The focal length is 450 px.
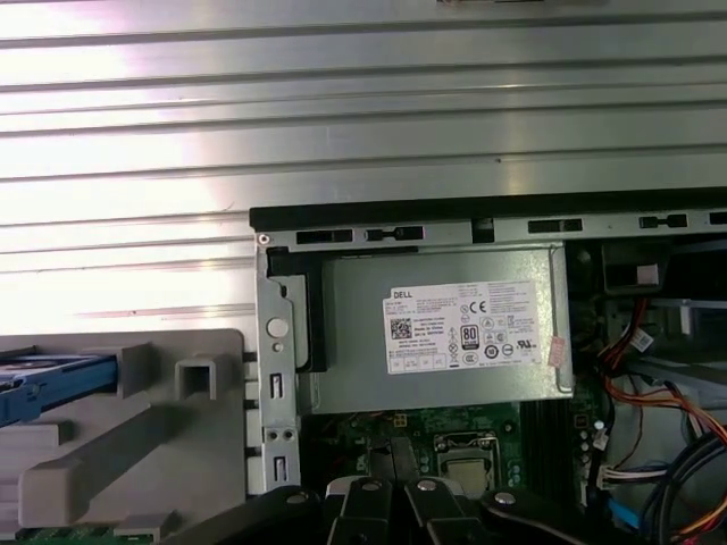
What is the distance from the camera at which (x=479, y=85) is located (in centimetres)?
39.0

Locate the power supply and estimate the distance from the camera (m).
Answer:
(443, 329), 0.223 m

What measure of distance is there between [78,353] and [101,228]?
105 mm

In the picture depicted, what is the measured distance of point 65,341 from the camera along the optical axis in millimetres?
370

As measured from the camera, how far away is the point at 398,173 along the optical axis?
0.39m

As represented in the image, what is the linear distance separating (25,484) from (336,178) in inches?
11.37

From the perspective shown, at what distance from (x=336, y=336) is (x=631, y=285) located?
0.15 m

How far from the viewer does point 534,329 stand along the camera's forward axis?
0.734ft

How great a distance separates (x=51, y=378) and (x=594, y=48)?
48.7cm

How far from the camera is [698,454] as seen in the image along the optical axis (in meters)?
0.30

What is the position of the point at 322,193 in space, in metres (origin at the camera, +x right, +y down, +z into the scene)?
(-0.036, -0.072, 0.383)

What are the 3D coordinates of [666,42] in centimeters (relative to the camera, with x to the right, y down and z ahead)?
(26.9, -21.0, 39.5)

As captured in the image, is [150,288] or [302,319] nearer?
[302,319]

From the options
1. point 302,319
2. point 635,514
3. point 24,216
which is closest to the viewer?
point 302,319

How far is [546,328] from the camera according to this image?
0.735 ft

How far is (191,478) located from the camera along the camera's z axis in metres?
0.37

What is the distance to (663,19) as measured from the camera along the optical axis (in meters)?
0.40

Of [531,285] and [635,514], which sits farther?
[635,514]
